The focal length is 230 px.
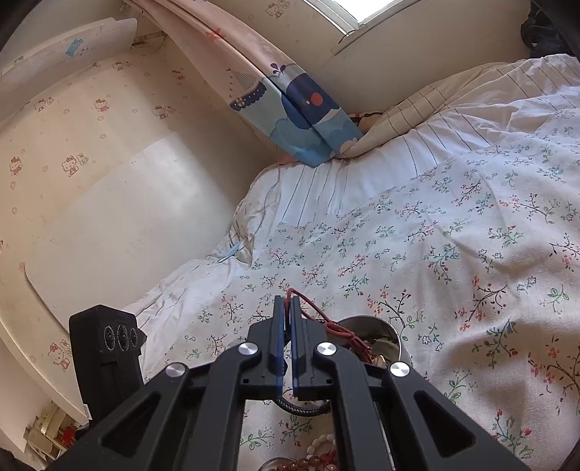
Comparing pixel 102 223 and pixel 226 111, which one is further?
pixel 226 111

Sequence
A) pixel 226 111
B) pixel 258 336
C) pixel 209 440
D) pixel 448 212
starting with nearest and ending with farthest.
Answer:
pixel 209 440 < pixel 258 336 < pixel 448 212 < pixel 226 111

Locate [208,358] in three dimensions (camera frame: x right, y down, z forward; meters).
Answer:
(-0.157, 0.236, 0.384)

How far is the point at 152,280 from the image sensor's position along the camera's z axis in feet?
2.443

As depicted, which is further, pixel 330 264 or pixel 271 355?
pixel 330 264

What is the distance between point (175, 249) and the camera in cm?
83.4

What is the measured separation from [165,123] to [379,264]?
1.140 meters

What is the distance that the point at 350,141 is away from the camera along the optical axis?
0.826 metres

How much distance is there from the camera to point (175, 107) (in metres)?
0.992

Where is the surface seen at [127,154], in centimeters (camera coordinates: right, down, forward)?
(-69.8, -36.1, 78.3)

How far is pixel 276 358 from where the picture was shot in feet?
0.249

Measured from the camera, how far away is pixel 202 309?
18.93 inches

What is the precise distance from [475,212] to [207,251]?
902mm

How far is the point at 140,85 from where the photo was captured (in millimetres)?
873

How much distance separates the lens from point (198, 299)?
0.517 metres

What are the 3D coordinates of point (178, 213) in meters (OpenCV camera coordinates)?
(-0.457, -0.096, 0.879)

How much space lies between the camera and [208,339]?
42.3 cm

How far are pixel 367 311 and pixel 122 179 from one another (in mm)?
976

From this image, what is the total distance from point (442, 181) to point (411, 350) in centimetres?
31.2

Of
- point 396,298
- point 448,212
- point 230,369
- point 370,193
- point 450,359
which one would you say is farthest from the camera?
point 370,193

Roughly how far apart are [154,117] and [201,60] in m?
0.363

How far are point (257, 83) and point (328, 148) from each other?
41.7 centimetres

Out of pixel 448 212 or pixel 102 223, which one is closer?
pixel 448 212
